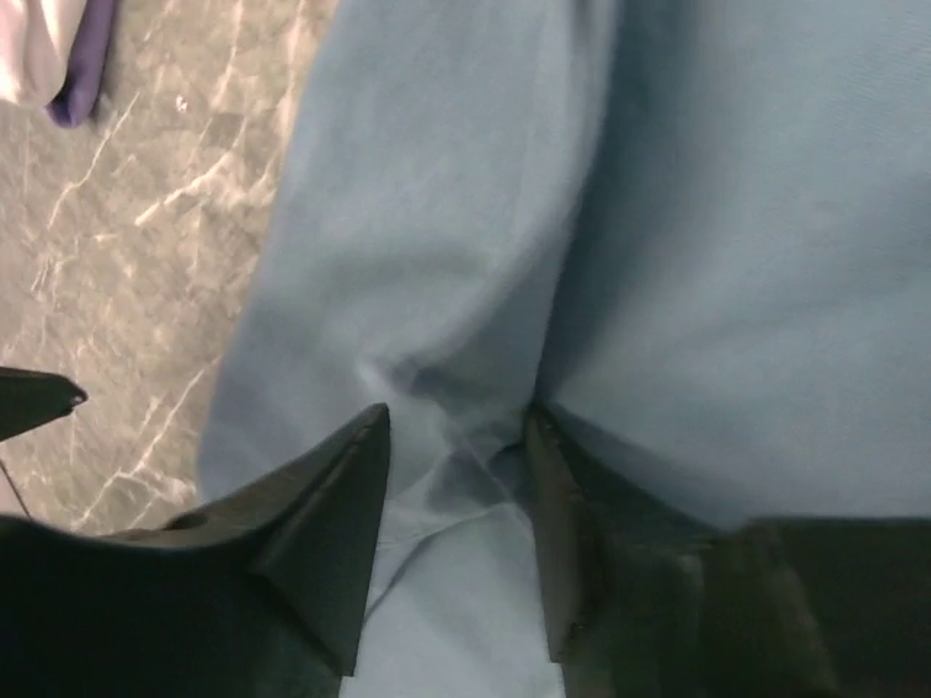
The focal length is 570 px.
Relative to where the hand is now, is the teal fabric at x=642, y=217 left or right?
I'd say right.
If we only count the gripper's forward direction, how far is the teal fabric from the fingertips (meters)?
The teal fabric: 0.023 m.
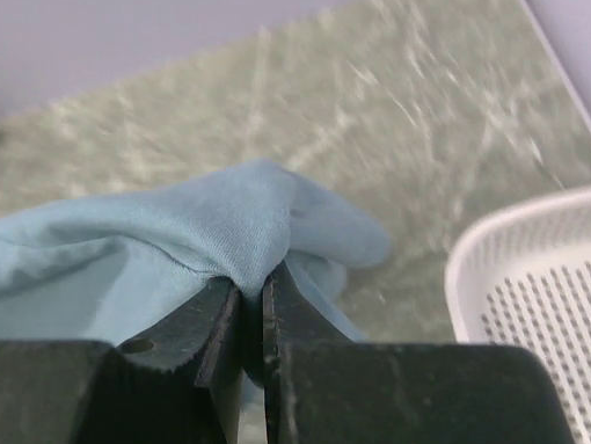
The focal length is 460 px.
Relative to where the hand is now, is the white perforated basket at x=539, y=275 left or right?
I'd say right.
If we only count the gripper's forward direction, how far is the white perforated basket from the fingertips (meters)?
The white perforated basket: 0.152 m.
